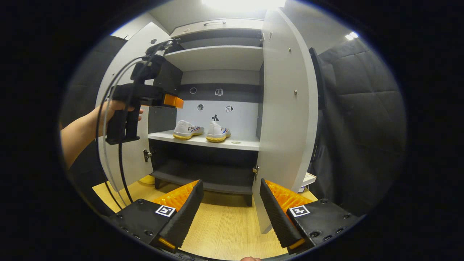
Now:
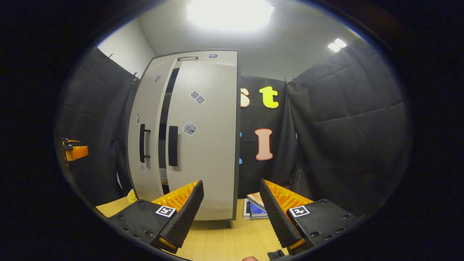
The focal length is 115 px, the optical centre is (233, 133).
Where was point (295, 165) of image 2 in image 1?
[319, 140]
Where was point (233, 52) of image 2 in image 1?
[259, 22]
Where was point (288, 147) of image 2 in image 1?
hidden
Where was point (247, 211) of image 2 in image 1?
hidden
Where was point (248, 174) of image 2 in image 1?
hidden
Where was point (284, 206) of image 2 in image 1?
on the gripper
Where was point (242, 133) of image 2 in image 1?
hidden
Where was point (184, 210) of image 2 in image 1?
on the gripper
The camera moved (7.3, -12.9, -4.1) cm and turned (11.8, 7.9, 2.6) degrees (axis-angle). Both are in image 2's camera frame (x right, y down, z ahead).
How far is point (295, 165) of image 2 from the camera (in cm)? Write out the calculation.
In image 1: (319, 140)
Lens distortion: too large to triangulate
Depth by eye ≈ 92.7 cm
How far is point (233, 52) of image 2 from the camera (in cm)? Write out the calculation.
In image 1: (259, 22)
Lens distortion: too large to triangulate
Depth by eye ≈ 49.5 cm
